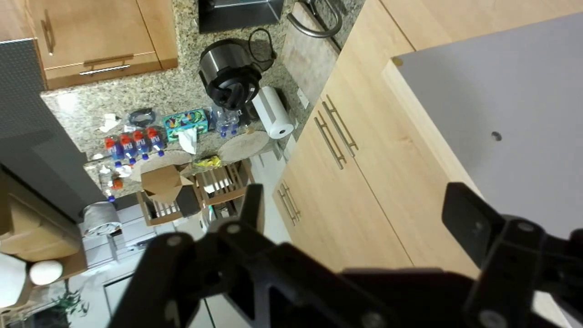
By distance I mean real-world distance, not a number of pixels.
If I drew a straight line from point 74,212 to point 247,211, how long would it be? 15.5 feet
Which one's nearer, point 89,303 or point 289,205? Point 289,205
counter visible? True or false? True
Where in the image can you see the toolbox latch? Can't see any toolbox latch
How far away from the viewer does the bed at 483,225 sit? No bed in view
